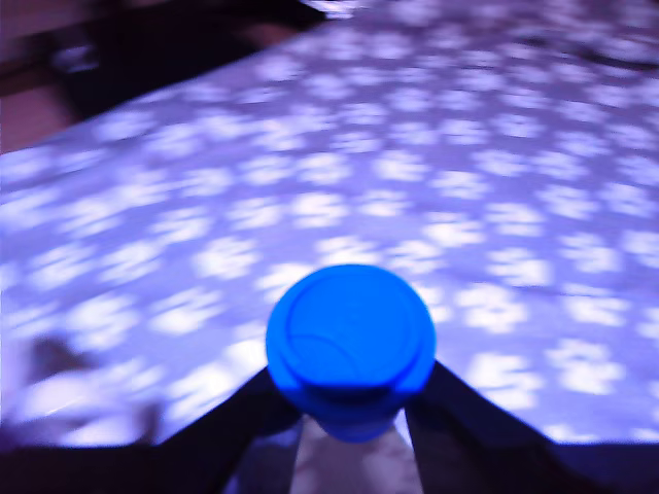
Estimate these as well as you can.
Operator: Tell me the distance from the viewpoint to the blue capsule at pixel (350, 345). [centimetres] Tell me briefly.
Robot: I'd say 8.9 centimetres.
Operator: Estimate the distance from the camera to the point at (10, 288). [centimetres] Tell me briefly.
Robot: Somewhere near 26.9 centimetres.
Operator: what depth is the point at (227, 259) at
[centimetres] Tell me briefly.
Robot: Approximately 28.4 centimetres.
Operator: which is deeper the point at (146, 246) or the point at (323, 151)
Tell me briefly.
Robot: My answer is the point at (323, 151).
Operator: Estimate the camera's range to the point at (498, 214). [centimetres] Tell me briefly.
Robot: Somewhere near 31.2 centimetres.
